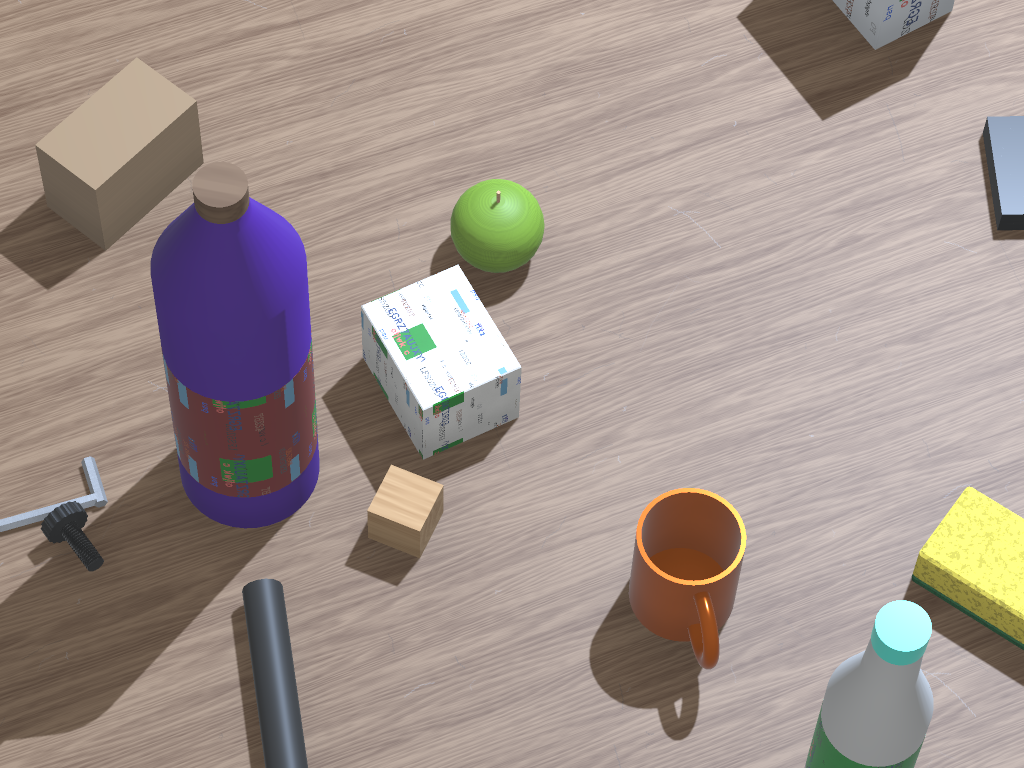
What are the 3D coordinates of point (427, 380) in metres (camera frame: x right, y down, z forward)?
(-0.052, -0.002, 1.793)

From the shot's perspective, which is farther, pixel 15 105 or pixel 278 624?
pixel 15 105

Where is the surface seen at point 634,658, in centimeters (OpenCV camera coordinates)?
(7.5, 16.8, 176.8)

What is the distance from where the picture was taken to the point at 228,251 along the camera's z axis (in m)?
1.583

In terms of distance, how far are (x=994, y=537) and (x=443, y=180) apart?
0.447 m

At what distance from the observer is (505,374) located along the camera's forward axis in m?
1.797

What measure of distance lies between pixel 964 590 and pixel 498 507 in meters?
0.293

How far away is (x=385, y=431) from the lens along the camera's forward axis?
184.6 cm

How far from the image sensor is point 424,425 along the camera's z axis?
5.901ft

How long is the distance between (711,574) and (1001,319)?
276 mm

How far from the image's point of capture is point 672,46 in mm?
2011

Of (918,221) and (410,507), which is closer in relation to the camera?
(410,507)

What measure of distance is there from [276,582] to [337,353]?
182 millimetres

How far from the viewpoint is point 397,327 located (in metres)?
1.812

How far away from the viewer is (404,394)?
1.809 meters

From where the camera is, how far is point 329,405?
185.5cm
